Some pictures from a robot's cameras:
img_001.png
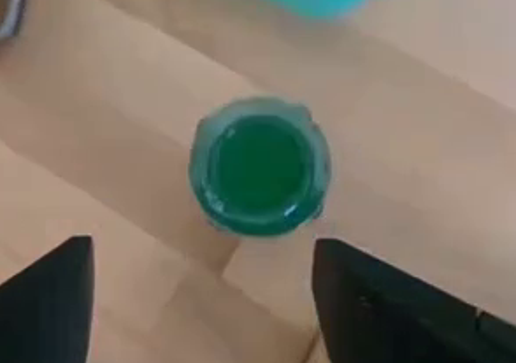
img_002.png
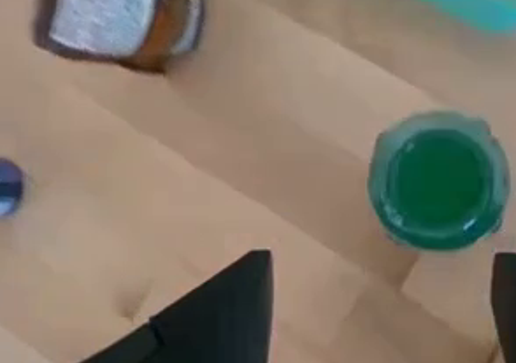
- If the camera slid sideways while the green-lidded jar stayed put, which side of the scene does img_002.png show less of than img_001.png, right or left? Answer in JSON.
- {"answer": "right"}
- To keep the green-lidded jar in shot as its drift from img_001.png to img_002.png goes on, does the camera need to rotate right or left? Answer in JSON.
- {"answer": "right"}
